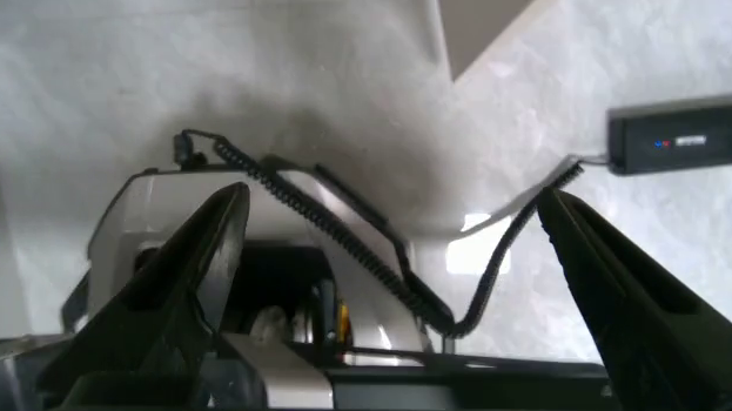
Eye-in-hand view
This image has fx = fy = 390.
quick q: the spot at pixel <15, 42> under 170 cm from the cam?
Answer: yes
How far off is the spot at pixel <281, 98> from the spot at pixel <642, 190>, in centimeters?
Answer: approx. 65.5 cm
how far apart the spot at pixel <15, 42> and the spot at pixel <694, 74>
In centimeters, please.
Answer: approx. 120.2 cm
distance camera the spot at pixel <302, 93>
In centimeters, please.
Answer: approx. 69.2 cm
Can you tell how far the spot at pixel <642, 190> is from the camera, in centimeters?
Answer: approx. 65.9 cm
What is the distance between the camera and the spot at pixel <281, 98>, in centimeters?
Answer: approx. 69.8 cm
Estimate, in the real 3D scene, the distance from the spot at pixel <432, 160> to the spot at pixel <302, 93>. In centimeters, please.
Answer: approx. 26.4 cm
